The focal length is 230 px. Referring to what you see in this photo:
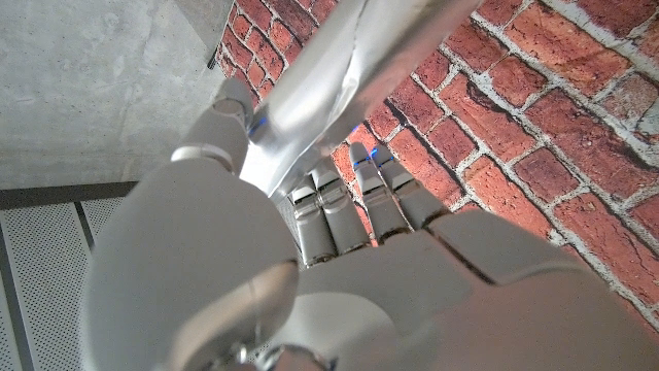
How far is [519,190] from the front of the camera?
0.42 meters

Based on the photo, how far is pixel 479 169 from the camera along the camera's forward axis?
0.45 metres

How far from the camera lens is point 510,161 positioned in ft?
1.40

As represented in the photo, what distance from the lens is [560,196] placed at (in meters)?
0.40

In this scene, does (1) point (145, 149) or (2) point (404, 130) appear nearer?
(2) point (404, 130)

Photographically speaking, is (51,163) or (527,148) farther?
(51,163)

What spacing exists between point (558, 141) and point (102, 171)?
1.55 m

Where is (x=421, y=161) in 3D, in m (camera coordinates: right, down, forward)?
(0.217, -0.062, 0.512)

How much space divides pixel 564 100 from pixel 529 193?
5.89 inches

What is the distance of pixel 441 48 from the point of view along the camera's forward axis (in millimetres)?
478

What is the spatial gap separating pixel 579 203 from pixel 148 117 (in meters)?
1.35

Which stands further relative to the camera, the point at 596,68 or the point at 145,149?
the point at 145,149

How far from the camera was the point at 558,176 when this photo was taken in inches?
15.61

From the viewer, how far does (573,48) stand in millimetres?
379

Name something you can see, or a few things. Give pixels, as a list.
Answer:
- shiny tube (340, 62)

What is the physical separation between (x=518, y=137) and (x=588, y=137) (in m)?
0.09

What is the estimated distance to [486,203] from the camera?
0.45 m

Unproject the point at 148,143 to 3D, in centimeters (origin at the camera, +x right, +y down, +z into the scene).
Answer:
(-81.8, -20.4, 106.7)
